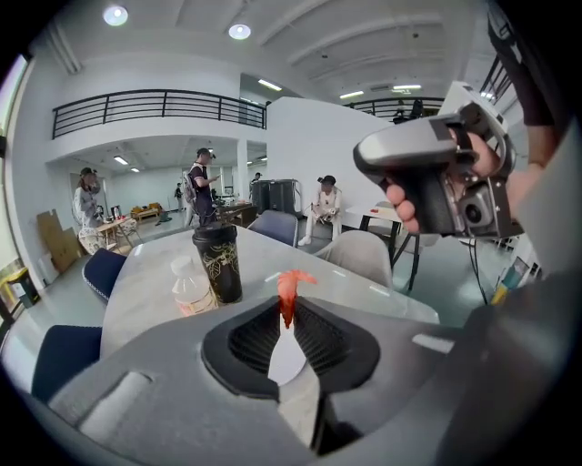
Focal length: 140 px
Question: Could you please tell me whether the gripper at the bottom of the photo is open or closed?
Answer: Closed on a small item.

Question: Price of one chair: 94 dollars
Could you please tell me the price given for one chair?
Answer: The price given for one chair is 94 dollars.

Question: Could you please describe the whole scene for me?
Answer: This is a bright, white-walled indoor space with a table surrounded by chairs in the foreground and a railed upper level behind. A few people are standing or sitting in the background, and a hand on the right holds a grey and black handheld device. A black gripper in front holds a small reddish-orange item.

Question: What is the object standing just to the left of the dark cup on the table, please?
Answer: It is a clear plastic bottle with a pale cap.

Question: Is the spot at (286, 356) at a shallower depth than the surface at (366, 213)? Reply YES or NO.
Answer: YES

